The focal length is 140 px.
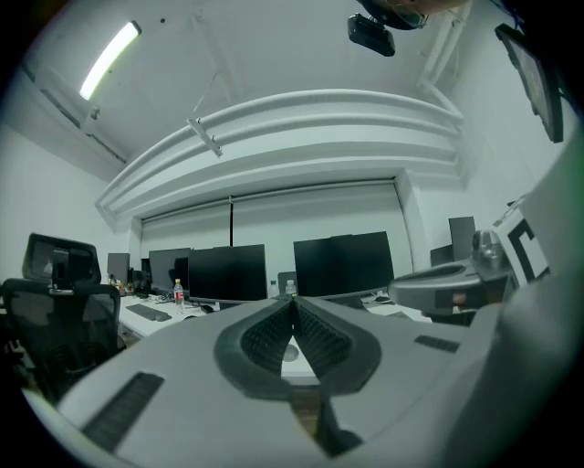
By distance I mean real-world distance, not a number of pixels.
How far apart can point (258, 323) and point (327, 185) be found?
4.385 feet

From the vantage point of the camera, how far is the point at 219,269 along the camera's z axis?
2.378 feet

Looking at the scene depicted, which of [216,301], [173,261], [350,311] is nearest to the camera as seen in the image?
[350,311]

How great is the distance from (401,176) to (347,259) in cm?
114.0

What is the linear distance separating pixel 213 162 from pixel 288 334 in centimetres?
145.2

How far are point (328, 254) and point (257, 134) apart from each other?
0.966 metres

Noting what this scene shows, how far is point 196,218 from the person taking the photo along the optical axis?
4.562ft

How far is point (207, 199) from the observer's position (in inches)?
52.00

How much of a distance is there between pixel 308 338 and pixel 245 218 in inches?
52.36

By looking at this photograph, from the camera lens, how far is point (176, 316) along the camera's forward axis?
0.628 metres

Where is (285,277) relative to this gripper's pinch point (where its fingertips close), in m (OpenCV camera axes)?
(-0.051, 0.253, 0.784)

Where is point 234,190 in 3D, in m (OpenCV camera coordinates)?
(-0.545, -0.397, 1.243)

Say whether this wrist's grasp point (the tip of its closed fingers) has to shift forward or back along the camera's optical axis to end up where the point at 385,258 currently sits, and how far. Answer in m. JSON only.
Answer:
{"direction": "forward", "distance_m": 0.551}

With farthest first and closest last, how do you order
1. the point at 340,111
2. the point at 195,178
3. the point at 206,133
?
the point at 195,178 > the point at 340,111 > the point at 206,133

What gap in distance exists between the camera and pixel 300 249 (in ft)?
2.403

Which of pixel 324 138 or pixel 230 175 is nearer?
pixel 324 138

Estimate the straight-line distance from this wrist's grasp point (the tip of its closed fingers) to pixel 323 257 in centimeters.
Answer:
62.3

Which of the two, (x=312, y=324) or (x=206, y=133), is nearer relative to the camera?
(x=312, y=324)

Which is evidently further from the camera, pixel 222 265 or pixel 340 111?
pixel 340 111

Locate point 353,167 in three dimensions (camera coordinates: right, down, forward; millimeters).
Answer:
(538, -556, 1073)

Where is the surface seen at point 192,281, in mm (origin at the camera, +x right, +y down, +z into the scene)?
(-616, 309, 727)

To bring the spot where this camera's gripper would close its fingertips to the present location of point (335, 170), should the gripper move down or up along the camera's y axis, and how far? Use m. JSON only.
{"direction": "up", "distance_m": 0.580}

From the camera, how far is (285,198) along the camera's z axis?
130.6cm

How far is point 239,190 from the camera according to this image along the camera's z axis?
125.0 centimetres

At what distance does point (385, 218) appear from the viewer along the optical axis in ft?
3.836

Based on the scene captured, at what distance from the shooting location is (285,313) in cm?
9.4

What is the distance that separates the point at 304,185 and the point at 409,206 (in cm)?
103.7
